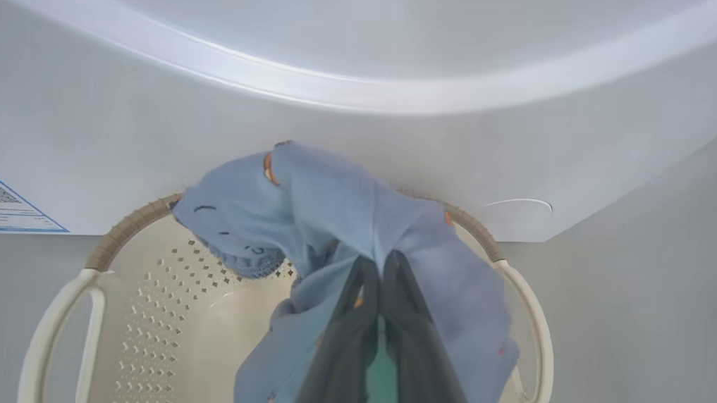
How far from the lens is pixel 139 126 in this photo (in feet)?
0.62

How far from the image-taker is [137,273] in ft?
0.86

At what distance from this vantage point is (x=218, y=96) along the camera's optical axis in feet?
0.61

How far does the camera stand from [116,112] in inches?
7.05

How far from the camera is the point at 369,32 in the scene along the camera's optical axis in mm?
167

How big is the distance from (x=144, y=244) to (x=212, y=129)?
111 millimetres

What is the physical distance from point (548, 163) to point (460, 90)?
0.352ft

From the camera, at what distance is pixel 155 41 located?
0.525 feet

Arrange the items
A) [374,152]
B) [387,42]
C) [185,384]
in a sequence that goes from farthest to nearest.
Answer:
[185,384] > [374,152] > [387,42]

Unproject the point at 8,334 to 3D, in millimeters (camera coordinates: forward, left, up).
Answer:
(308, 300, -114)

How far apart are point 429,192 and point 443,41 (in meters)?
0.13

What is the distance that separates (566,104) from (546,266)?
1.016 ft

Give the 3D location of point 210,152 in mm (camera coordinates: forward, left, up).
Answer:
(210, 86, 29)

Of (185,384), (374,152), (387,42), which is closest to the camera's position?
(387,42)

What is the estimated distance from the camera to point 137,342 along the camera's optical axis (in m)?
0.28

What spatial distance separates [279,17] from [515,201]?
0.24 metres

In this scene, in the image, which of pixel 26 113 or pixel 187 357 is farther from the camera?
pixel 187 357

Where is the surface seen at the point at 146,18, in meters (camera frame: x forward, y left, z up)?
(0.151, 0.090, 0.078)

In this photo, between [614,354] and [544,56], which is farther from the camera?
[614,354]

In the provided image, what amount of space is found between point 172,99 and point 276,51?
58mm

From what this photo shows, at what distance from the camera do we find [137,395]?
0.910 feet

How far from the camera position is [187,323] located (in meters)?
0.33

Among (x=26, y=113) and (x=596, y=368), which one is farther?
(x=596, y=368)
